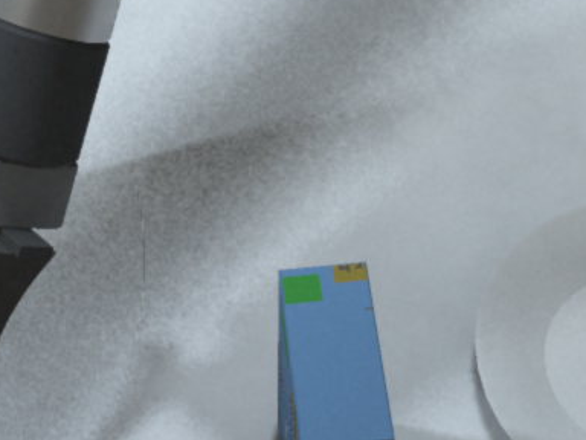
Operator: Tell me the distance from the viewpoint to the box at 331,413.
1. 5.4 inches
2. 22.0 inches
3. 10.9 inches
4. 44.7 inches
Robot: 2.
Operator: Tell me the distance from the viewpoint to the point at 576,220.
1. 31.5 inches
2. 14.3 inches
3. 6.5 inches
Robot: 1.
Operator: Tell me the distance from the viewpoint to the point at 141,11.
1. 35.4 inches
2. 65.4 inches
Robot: 1.
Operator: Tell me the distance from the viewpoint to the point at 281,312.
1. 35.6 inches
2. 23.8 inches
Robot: 2.
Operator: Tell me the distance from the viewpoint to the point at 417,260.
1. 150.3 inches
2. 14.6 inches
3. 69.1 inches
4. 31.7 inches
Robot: 4.
